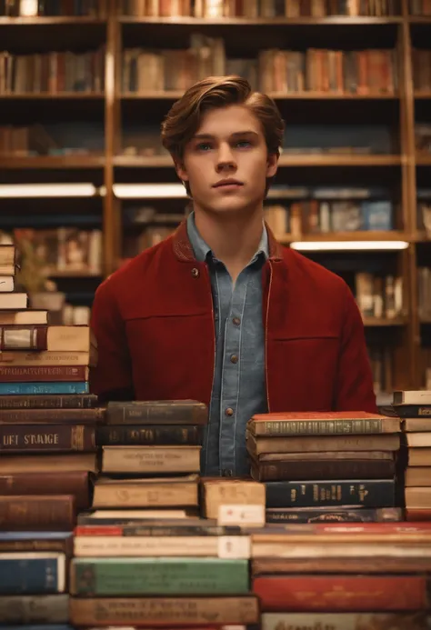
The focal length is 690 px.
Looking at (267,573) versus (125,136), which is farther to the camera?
(125,136)

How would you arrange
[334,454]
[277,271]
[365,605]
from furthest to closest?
1. [277,271]
2. [334,454]
3. [365,605]

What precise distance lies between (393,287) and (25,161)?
5.88 ft

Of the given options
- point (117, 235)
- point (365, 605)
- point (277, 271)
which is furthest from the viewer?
point (117, 235)

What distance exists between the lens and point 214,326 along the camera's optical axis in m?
1.42

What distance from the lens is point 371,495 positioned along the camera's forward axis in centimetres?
87

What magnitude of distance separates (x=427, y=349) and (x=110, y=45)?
81.1 inches

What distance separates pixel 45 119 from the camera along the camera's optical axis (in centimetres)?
351

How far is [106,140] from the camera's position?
3127mm

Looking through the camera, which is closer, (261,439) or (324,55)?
(261,439)

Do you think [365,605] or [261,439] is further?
[261,439]

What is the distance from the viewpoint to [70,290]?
338cm

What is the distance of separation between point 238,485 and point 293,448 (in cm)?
9

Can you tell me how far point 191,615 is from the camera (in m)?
0.74

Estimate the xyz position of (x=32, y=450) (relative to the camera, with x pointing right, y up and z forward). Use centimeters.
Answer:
(-24, -18, 90)

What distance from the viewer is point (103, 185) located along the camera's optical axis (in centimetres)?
327

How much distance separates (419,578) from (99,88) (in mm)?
2918

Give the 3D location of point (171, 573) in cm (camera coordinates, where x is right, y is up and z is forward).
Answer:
(-5, -28, 75)

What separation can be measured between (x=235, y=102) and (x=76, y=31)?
2193 millimetres

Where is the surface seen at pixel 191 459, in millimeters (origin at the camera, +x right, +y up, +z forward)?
(-31, -187, 889)

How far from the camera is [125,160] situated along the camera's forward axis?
3.11m

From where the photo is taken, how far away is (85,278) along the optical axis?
3273mm

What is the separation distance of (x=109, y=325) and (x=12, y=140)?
2048mm
